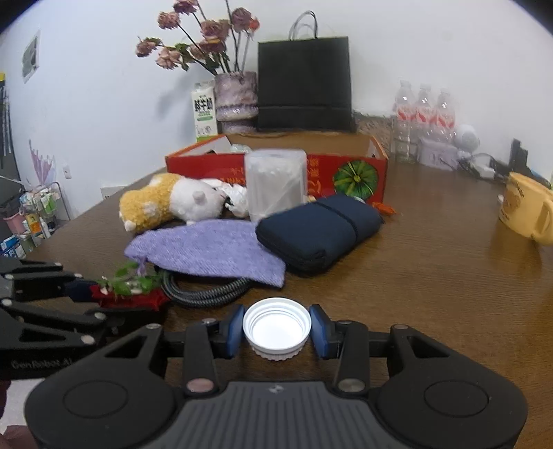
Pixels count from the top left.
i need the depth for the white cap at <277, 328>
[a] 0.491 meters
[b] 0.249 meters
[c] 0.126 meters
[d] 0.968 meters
c
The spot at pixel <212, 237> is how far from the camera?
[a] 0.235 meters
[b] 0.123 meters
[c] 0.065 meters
a
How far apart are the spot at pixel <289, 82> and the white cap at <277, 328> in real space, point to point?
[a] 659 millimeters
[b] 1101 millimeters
a
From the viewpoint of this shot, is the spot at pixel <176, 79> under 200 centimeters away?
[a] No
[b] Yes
b
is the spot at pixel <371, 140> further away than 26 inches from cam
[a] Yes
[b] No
b
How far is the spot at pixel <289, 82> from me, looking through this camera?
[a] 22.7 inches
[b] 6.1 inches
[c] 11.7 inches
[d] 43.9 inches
a
